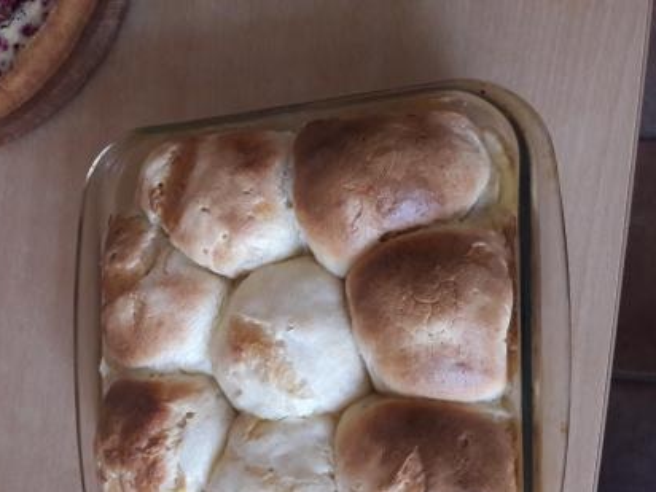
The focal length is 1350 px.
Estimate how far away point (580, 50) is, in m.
0.684
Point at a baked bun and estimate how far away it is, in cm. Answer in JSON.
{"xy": [382, 179], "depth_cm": 60.5}
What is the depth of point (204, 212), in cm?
64.2
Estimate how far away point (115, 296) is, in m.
0.664
